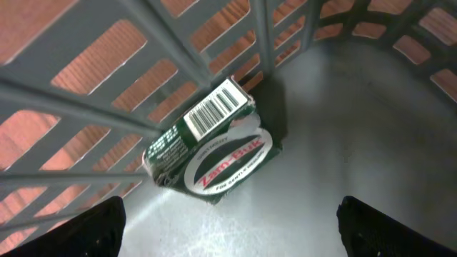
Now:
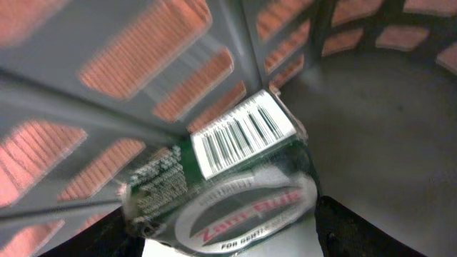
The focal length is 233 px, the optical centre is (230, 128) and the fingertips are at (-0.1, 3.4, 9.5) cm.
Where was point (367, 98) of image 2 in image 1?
[344, 75]
